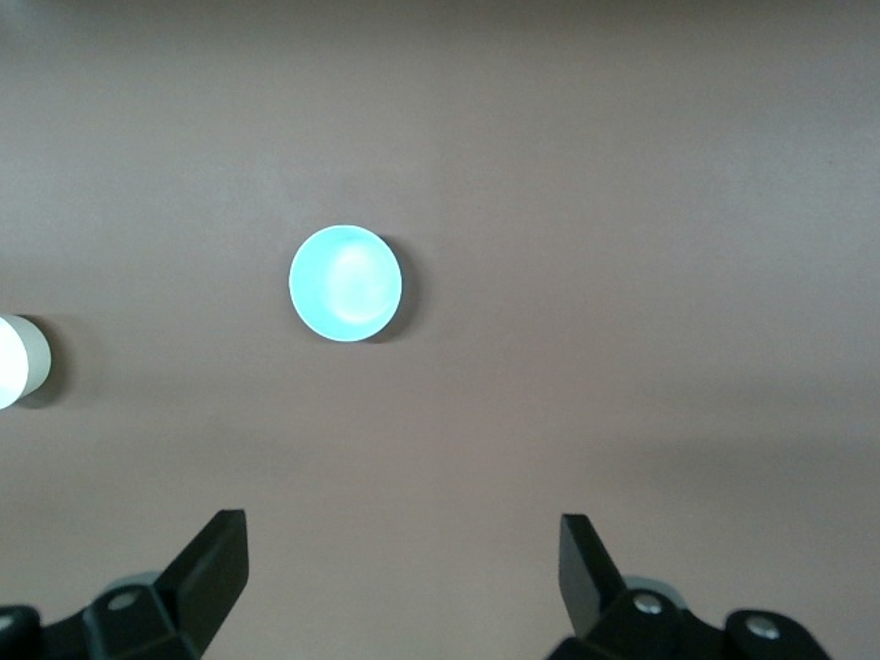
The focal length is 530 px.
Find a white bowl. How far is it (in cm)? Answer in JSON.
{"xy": [15, 362], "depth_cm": 60.3}
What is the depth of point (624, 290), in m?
0.56
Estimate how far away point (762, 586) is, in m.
0.58
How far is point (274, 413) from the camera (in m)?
0.63
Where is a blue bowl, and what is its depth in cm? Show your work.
Position in the image: (345, 283)
Edges: (346, 226), (346, 341)
Span in pixels = 341 - 226 = 115 px
Real span: about 12.3 cm
Distance = focal length * real span / span in pixels = 530 * 12.3 / 115 = 56.7 cm
